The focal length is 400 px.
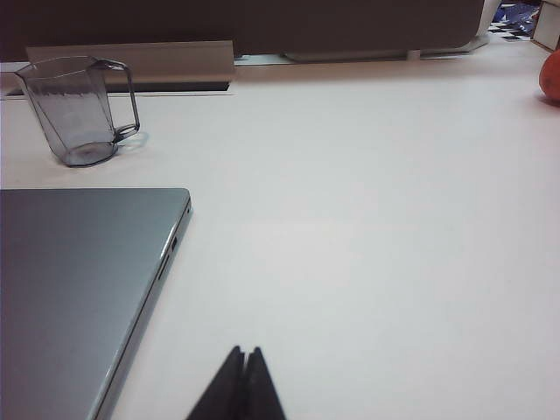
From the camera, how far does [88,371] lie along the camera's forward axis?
21.8cm

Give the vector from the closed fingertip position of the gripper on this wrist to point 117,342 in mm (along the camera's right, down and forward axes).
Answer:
(-88, 41, 137)

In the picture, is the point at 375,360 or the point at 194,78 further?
the point at 194,78

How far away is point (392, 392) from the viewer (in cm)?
22.1

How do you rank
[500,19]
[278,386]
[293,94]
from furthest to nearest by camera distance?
[500,19]
[293,94]
[278,386]

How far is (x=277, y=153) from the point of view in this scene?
1.496 ft

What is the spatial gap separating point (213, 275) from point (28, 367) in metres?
0.125

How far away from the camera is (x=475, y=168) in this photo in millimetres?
411

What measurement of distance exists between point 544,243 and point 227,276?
24.8 centimetres

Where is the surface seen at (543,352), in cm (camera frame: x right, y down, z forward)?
(15.4, 8.5, 23.7)

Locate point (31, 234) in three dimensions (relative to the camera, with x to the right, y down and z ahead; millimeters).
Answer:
(-201, 21, 317)

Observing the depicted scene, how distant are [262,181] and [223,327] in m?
0.181

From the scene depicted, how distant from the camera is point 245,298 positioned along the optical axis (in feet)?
0.920

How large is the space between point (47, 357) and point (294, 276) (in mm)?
161

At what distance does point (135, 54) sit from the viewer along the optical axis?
2.278ft

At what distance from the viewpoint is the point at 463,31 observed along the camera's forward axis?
67.7cm

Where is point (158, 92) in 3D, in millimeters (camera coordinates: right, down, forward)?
(-204, -188, 646)

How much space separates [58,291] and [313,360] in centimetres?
17.4

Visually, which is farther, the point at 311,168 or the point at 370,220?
the point at 311,168

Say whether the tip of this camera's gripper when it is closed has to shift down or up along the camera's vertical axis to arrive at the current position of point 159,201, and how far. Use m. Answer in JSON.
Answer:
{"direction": "up", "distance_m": 0.043}

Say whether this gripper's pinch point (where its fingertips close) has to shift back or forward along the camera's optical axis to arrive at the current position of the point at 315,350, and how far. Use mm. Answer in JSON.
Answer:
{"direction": "forward", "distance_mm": 149}

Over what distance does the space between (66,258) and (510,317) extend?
1.018 feet

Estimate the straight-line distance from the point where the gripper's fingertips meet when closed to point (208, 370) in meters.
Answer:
0.156

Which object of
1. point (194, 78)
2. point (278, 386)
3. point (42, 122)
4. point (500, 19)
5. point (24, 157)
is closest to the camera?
point (278, 386)

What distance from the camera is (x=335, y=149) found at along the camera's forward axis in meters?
0.458

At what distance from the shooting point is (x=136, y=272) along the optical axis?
0.279 meters
